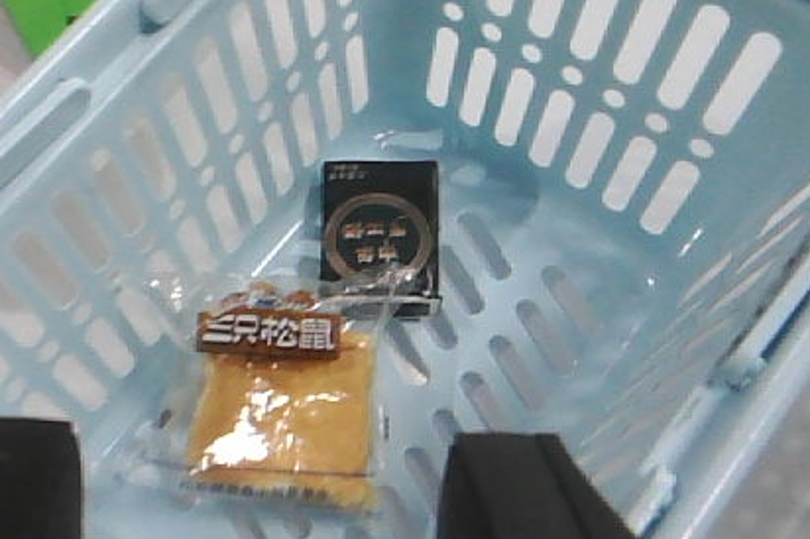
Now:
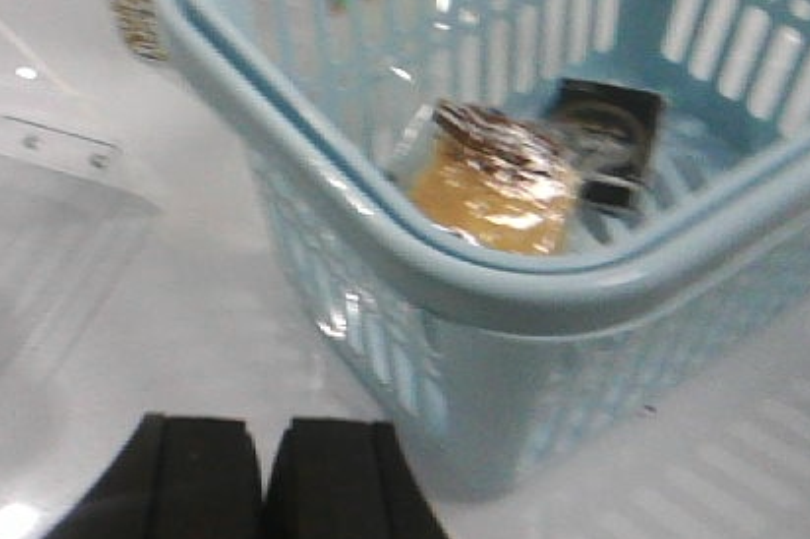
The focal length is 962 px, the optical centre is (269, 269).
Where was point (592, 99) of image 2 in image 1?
[362, 190]
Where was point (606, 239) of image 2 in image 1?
[416, 353]
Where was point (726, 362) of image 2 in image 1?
hidden
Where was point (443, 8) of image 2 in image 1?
[174, 188]
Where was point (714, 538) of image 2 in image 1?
out of view
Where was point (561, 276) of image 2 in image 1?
out of view
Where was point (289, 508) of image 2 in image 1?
on the gripper
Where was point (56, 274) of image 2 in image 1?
out of view
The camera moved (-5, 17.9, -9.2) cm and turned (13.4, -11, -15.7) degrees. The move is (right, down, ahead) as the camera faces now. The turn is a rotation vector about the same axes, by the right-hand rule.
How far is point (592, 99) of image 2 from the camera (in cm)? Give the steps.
Match in image 1: (362, 190)
Lens distortion: small
Without the rotation = (362, 190) rotated by (-13.4, 11, 15.7) degrees = (542, 472)
Shift in y = 472 - 99 = 373 px
Pixels from centre = 472 - 269 = 203 px
Depth = (focal length * move down - pixels from centre * move ahead) / shift = (962 * 17.9 - 203 * (-9.2)) / 373 = (17219.8 - (-1867.6)) / 373 = 19087.4 / 373 = 51.2 cm
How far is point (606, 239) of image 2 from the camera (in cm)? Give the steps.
Match in image 1: (416, 353)
Lens distortion: small
Without the rotation = (416, 353) rotated by (-13.4, 11, 15.7) degrees = (561, 665)
Shift in y = 665 - 239 = 426 px
Pixels from centre = 665 - 269 = 396 px
Depth = (focal length * move down - pixels from centre * move ahead) / shift = (962 * 17.9 - 396 * (-9.2)) / 426 = (17219.8 - (-3643.2)) / 426 = 20863 / 426 = 49.0 cm
